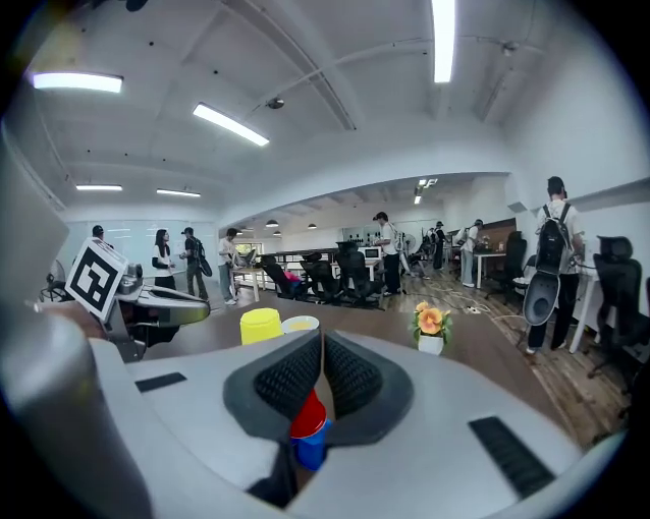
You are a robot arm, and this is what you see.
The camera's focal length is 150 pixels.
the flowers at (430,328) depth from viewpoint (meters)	0.31
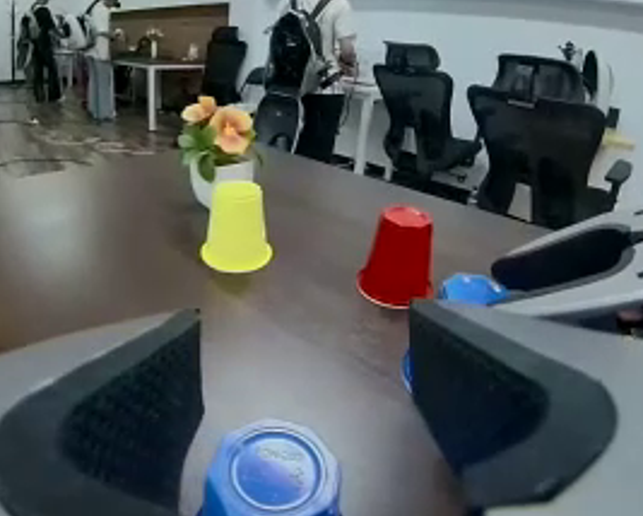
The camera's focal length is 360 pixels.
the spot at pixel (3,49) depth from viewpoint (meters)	3.49
